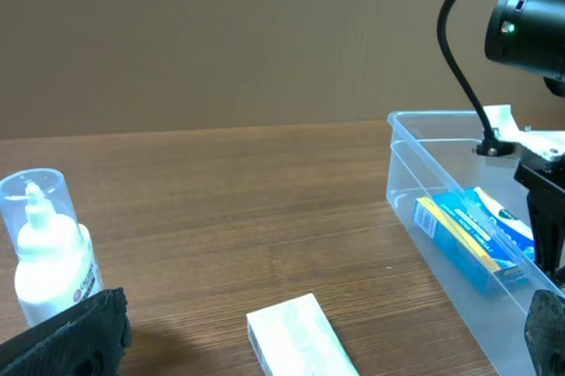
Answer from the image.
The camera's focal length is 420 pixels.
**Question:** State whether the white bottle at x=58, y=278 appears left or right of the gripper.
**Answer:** Left.

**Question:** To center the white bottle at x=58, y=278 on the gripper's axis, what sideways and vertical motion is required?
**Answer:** Left: 13.8 centimeters, down: 7.2 centimeters.

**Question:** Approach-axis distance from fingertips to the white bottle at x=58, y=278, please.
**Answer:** 9.1 centimeters.

